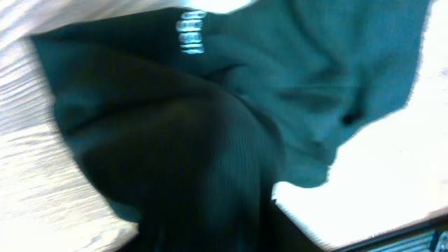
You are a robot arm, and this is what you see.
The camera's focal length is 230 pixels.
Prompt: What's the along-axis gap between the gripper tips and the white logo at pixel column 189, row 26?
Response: 0.128 meters

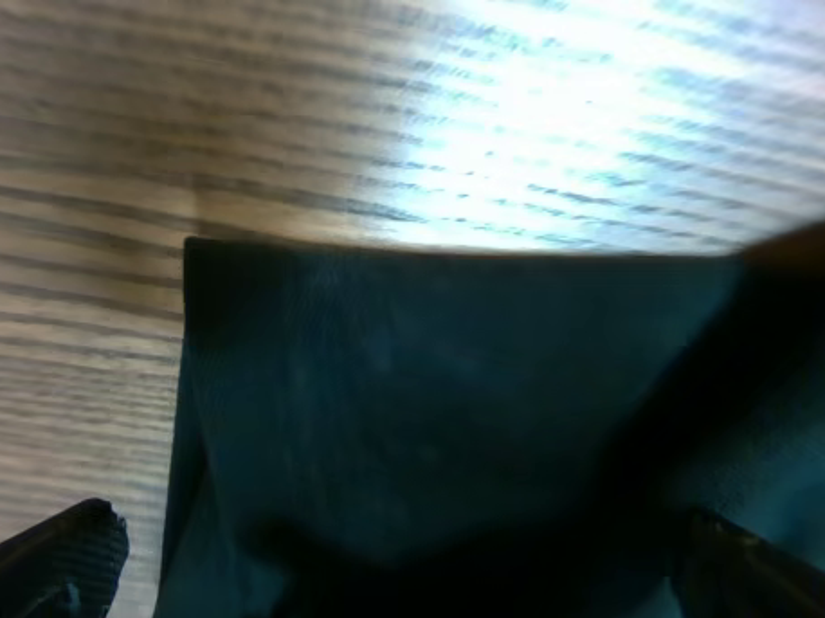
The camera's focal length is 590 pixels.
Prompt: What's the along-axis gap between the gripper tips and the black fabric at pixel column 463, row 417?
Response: 0.044 meters

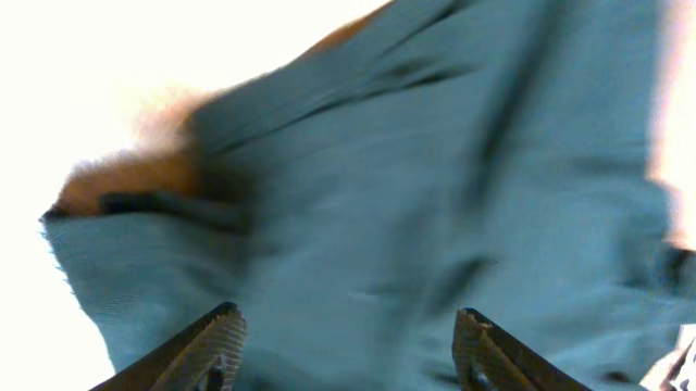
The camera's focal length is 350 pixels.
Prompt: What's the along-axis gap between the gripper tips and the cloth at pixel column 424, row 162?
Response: 0.098 meters

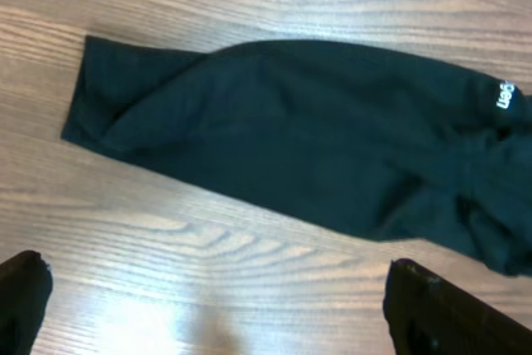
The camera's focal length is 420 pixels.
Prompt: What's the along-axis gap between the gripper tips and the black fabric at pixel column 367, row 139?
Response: 0.297 meters

